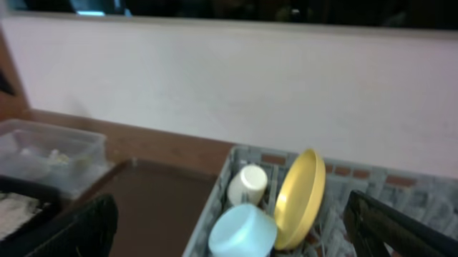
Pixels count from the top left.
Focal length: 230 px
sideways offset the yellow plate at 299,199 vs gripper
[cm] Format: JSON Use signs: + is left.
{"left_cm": -14.0}
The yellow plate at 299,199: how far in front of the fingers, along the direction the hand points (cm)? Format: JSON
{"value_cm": 28.2}
